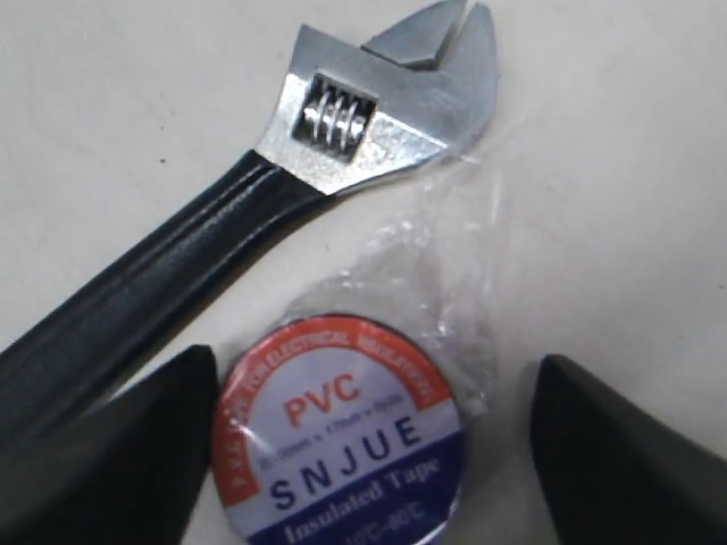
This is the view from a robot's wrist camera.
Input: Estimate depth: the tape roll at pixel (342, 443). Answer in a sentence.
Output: The depth of the tape roll at pixel (342, 443) is 10.8 cm.
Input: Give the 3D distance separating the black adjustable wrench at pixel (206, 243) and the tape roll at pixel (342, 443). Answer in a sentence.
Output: A string stretched from the black adjustable wrench at pixel (206, 243) to the tape roll at pixel (342, 443) would measure 5.5 cm.
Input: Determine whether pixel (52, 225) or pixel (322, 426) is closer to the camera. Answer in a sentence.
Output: Of pixel (322, 426) and pixel (52, 225), the one nearer the lens is pixel (322, 426).
